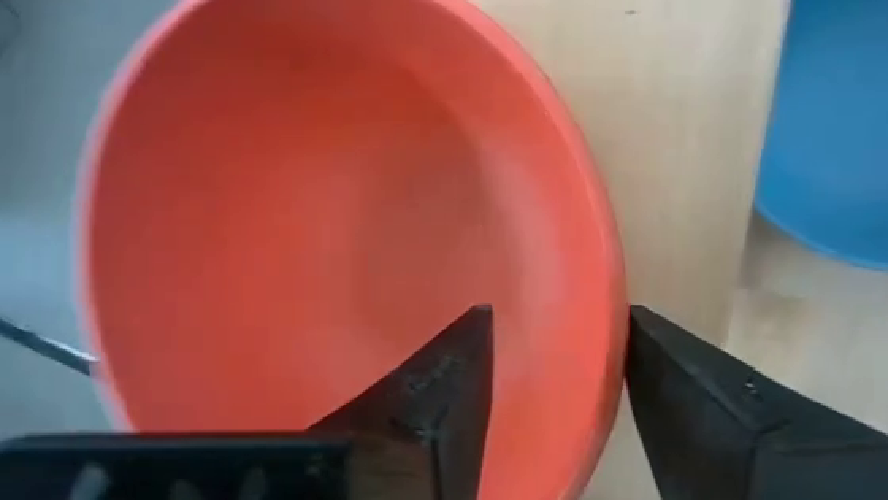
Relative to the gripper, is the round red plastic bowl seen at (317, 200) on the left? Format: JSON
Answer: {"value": true}
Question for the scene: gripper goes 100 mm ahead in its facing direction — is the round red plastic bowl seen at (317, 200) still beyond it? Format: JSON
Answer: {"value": false}
